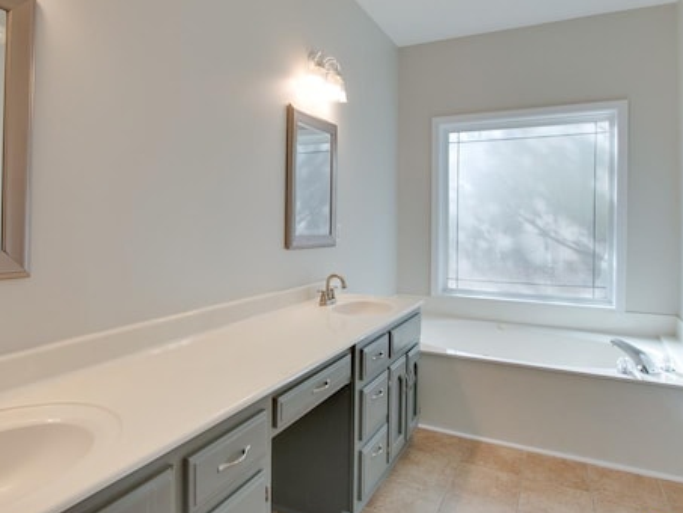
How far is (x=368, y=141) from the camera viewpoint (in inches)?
127

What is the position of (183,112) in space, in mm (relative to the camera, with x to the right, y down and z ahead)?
(-561, -509, 1598)

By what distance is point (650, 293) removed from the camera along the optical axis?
326cm

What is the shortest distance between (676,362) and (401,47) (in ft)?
9.25

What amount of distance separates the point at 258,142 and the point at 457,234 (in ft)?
7.26

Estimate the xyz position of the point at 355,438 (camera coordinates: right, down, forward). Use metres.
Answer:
(0.05, 0.69, 1.81)

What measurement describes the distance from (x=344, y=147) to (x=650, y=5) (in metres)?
2.19

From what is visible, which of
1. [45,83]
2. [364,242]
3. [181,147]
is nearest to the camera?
[45,83]

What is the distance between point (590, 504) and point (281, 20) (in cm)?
261

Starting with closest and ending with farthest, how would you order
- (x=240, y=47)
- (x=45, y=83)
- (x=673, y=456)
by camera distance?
(x=45, y=83), (x=240, y=47), (x=673, y=456)

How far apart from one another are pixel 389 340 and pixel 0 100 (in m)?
1.63

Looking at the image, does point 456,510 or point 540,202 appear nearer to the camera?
point 456,510

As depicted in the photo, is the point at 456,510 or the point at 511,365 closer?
the point at 456,510

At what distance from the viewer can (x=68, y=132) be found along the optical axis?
120 cm

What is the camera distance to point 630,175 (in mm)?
3269

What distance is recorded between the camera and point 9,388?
1.07 meters

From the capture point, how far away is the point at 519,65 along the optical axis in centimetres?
349

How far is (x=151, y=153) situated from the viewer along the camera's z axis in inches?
57.9

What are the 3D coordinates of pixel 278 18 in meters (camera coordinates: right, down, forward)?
(-0.30, -1.11, 2.15)

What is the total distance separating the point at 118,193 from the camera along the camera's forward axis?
1360mm

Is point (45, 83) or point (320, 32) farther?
point (320, 32)

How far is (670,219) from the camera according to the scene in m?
3.19

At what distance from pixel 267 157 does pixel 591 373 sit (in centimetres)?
199
